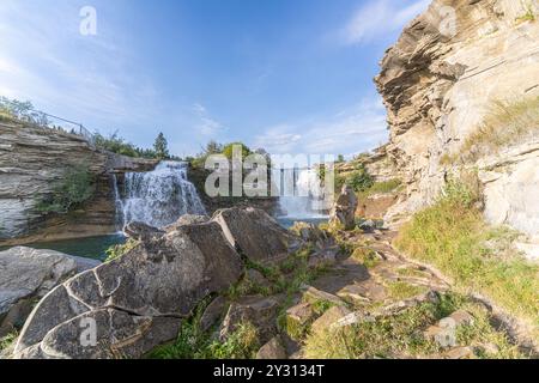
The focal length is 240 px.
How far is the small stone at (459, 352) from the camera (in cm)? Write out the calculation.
Endpoints: (446, 357), (475, 355)
Actual span ≈ 32.9 cm
Span in pixels = √((475 - 446)² + (357 - 355)²) = 29 px
Depth = focal length × actual span / span in pixels = 240 × 32.9 / 29 = 272.3 cm
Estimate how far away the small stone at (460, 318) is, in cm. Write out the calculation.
Endpoints: (448, 316), (472, 316)
Actual span ≈ 32.5 cm
Span in pixels = 472 - 448 = 24 px
Depth = focal length × actual span / span in pixels = 240 × 32.5 / 24 = 325.0 cm
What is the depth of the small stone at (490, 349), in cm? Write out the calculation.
Endpoints: (478, 347), (498, 347)
Actual span ≈ 22.4 cm
Span in pixels = 498 - 478 = 20 px
Depth = focal length × actual span / span in pixels = 240 × 22.4 / 20 = 268.8 cm
